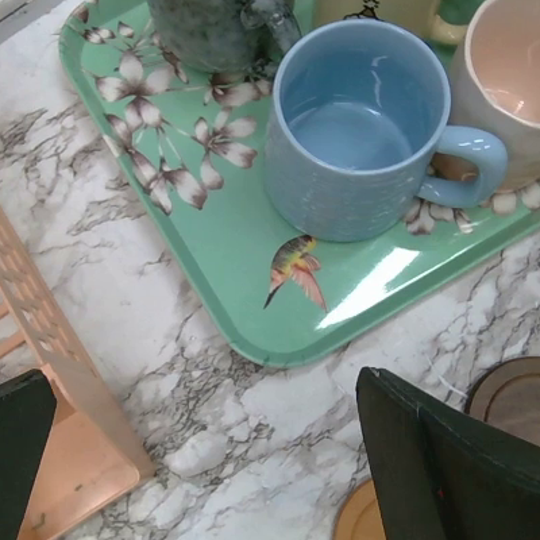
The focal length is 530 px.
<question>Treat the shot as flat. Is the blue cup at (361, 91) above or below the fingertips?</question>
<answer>In the shot, the blue cup at (361, 91) is above the fingertips.</answer>
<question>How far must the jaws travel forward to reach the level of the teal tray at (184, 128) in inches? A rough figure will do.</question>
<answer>Roughly 10 inches.</answer>
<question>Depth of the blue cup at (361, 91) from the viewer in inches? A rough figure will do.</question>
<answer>About 13 inches from the camera.</answer>
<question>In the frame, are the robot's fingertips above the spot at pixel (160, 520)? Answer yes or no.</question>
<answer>Yes.</answer>
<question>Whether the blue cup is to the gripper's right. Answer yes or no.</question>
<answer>yes</answer>
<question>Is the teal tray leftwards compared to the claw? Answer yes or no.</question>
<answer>yes</answer>
